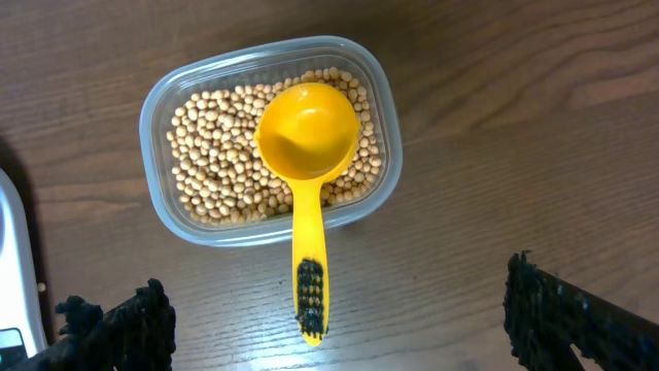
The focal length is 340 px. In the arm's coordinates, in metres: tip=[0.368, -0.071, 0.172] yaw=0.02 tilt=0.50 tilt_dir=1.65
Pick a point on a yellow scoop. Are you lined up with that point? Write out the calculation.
Yellow scoop: pixel (307, 130)
Going straight down, the gripper lands at: (334, 241)
Gap right in the picture ≈ -0.017 m
Gap up in the picture ≈ 0.078 m
Picture right, in the arm's axes = (cos(yaw), sin(yaw)) = (cos(0.02), sin(0.02)) = (1.000, 0.020)
Picture up, in the arm's axes = (-sin(yaw), cos(yaw)) = (-0.020, 1.000)
Move = gap right · picture right + gap up · picture up = -0.017 · (1.000, 0.020) + 0.078 · (-0.020, 1.000) = (-0.019, 0.078) m
New position = tip + move = (0.368, -0.071) + (-0.019, 0.078) = (0.349, 0.007) m
Length of the move = √((-0.019)² + 0.078²) = 0.080 m
Lined up (within 0.02 m)? 0.080 ≥ 0.02, so no
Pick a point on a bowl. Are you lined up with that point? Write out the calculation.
Bowl: pixel (271, 62)
Going straight down, the gripper lands at: (334, 241)
Gap right in the picture ≈ -0.041 m
Gap up in the picture ≈ 0.121 m
Picture right, in the arm's axes = (cos(yaw), sin(yaw)) = (cos(0.02), sin(0.02)) = (1.000, 0.020)
Picture up, in the arm's axes = (-sin(yaw), cos(yaw)) = (-0.020, 1.000)
Move = gap right · picture right + gap up · picture up = -0.041 · (1.000, 0.020) + 0.121 · (-0.020, 1.000) = (-0.043, 0.120) m
New position = tip + move = (0.368, -0.071) + (-0.043, 0.120) = (0.325, 0.049) m
Length of the move = √((-0.043)² + 0.120²) = 0.127 m
Lined up (within 0.02 m)? 0.127 ≥ 0.02, so no
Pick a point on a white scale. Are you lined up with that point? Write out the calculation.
White scale: pixel (22, 328)
Going straight down, the gripper lands at: (334, 241)
Gap right in the picture ≈ -0.249 m
Gap up in the picture ≈ -0.071 m
Picture right, in the arm's axes = (cos(yaw), sin(yaw)) = (cos(0.02), sin(0.02)) = (1.000, 0.020)
Picture up, in the arm's axes = (-sin(yaw), cos(yaw)) = (-0.020, 1.000)
Move = gap right · picture right + gap up · picture up = -0.249 · (1.000, 0.020) + (-0.071) · (-0.020, 1.000) = (-0.248, -0.076) m
New position = tip + move = (0.368, -0.071) + (-0.248, -0.076) = (0.120, -0.147) m
Length of the move = √((-0.248)² + (-0.076)²) = 0.259 m
Lined up (within 0.02 m)? 0.259 ≥ 0.02, so no
